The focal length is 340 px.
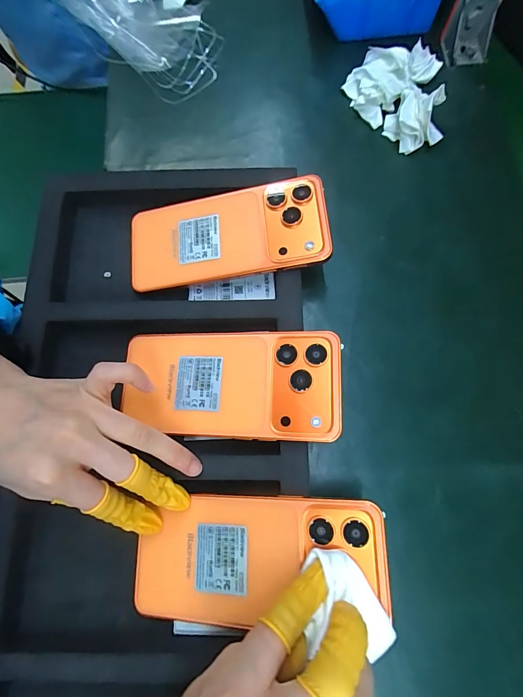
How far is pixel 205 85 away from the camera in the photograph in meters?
0.355

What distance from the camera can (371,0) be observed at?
1.085 feet

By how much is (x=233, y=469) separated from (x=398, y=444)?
0.420 feet

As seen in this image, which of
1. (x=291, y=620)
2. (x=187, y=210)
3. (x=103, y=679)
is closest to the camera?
(x=291, y=620)

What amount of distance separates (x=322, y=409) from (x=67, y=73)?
0.886 metres

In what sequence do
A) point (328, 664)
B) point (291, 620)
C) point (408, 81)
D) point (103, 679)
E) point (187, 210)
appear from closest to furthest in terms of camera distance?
1. point (328, 664)
2. point (291, 620)
3. point (103, 679)
4. point (187, 210)
5. point (408, 81)

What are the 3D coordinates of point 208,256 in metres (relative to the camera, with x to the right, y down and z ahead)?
(-0.043, -0.075, 0.277)

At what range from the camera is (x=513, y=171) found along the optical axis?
32.0cm

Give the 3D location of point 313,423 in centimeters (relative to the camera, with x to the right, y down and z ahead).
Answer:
(3.4, 5.0, 22.8)

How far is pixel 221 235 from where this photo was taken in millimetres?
284

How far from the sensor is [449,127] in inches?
12.54

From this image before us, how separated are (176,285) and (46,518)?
200mm

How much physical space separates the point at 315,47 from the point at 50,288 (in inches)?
14.89

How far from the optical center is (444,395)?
0.267 m

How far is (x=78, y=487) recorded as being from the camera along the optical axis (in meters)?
0.196

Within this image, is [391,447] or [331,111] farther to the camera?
[331,111]

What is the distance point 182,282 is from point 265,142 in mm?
175

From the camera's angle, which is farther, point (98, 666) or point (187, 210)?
point (187, 210)

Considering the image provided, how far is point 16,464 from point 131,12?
1.487ft

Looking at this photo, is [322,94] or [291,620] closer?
[291,620]

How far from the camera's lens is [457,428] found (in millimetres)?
262

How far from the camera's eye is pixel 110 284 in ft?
0.955

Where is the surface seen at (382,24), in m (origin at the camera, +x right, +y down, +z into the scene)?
(0.127, -0.341, 0.359)
